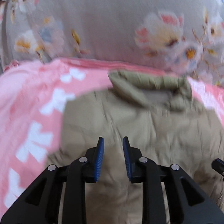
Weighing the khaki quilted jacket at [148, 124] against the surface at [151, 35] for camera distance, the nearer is the khaki quilted jacket at [148, 124].
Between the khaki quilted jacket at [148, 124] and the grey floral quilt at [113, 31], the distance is 32 centimetres.
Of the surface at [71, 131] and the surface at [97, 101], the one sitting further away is the surface at [97, 101].
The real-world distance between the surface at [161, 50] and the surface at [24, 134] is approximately 53 centimetres.
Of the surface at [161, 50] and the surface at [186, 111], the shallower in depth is the surface at [186, 111].
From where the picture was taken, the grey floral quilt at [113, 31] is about 28 centimetres away.
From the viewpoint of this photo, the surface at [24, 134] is 20 centimetres away.
